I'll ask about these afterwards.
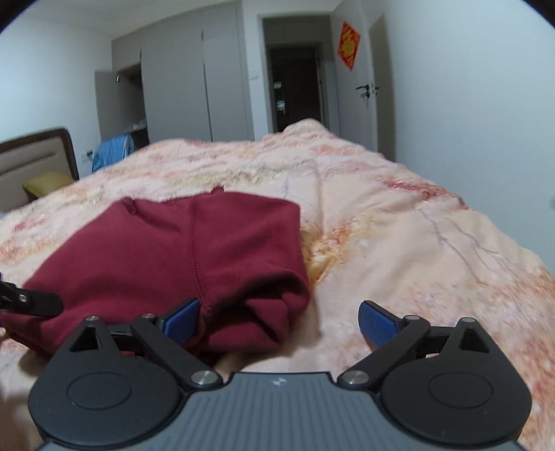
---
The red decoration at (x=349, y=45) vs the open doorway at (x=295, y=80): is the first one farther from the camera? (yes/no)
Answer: no
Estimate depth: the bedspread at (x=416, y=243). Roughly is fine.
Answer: 22 cm
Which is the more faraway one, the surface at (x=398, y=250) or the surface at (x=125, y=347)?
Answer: the surface at (x=398, y=250)
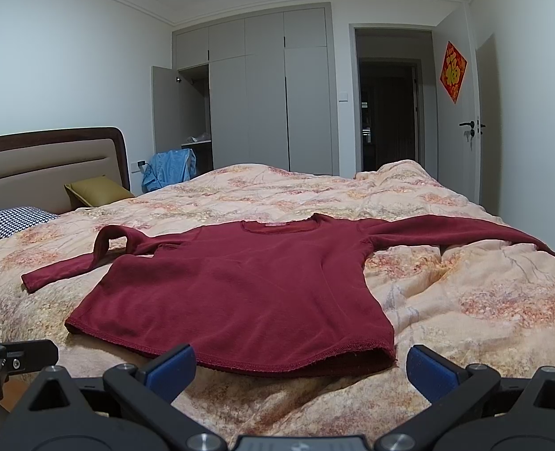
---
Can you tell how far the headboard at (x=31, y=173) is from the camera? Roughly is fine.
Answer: 158 cm
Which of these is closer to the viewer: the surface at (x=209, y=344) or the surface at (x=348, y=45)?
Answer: the surface at (x=209, y=344)
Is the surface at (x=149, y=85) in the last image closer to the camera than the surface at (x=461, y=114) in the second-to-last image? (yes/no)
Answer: no
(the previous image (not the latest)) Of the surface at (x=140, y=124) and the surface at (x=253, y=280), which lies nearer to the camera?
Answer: the surface at (x=253, y=280)
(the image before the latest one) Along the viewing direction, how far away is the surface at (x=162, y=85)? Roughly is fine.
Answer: 241 cm
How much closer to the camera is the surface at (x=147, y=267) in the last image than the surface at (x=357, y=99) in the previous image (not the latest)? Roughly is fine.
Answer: 162 cm
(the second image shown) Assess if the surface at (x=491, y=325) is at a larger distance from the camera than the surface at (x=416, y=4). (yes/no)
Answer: no
